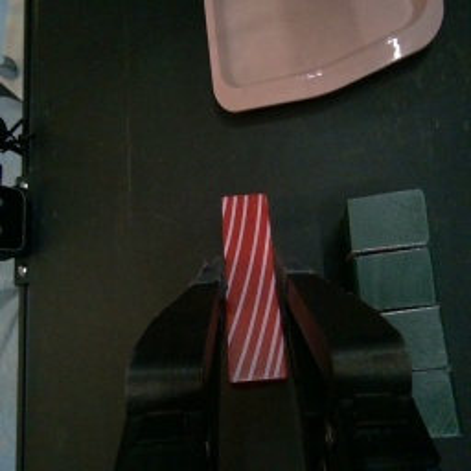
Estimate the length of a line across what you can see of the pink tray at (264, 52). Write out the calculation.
Actual size ≈ 12.9 cm
Opposite edges: (210, 56), (405, 56)
Size in pixels = 405 − 210 = 195 px
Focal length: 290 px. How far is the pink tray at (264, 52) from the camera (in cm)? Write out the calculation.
Depth = focal length × actual size ÷ size in pixels = 290 × 12.9 ÷ 195 = 19.2 cm
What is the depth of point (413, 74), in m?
0.184
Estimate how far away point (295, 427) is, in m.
0.169
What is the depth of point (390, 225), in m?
0.144
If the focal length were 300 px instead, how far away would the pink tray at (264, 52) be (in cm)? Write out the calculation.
Depth = focal length × actual size ÷ size in pixels = 300 × 12.9 ÷ 195 = 19.8 cm
